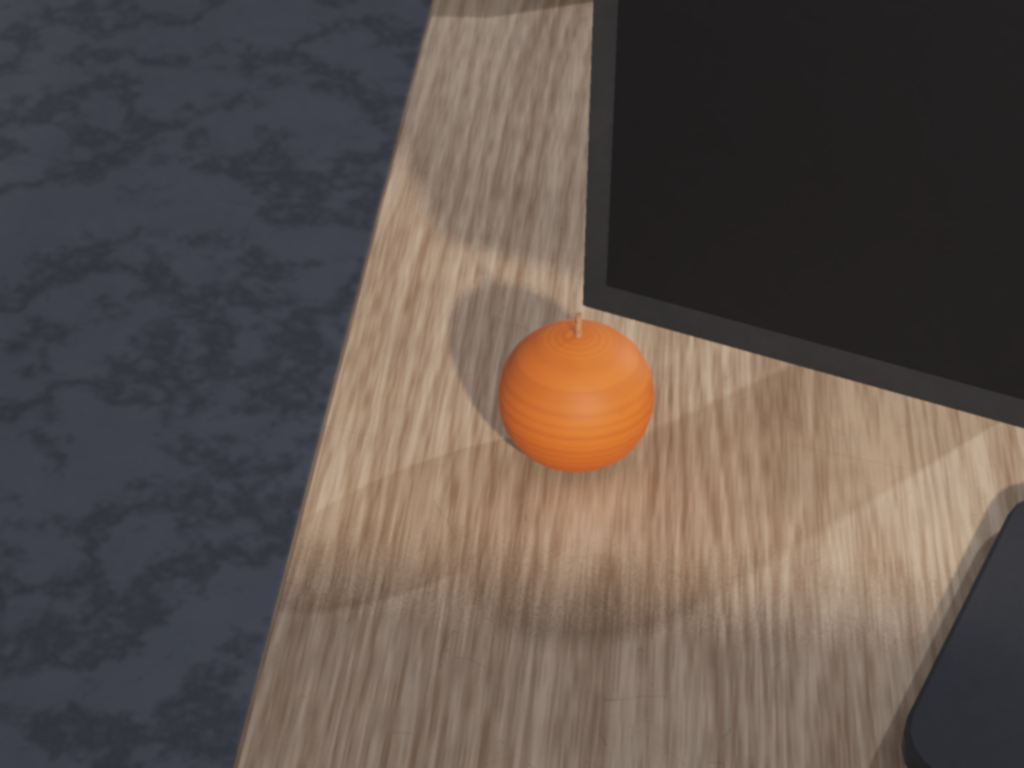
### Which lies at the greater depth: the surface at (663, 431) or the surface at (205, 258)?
The surface at (205, 258) is further.

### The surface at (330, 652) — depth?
It's 0.757 m away.

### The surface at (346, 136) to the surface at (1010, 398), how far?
roughly 1.965 m

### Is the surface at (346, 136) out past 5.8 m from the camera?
no

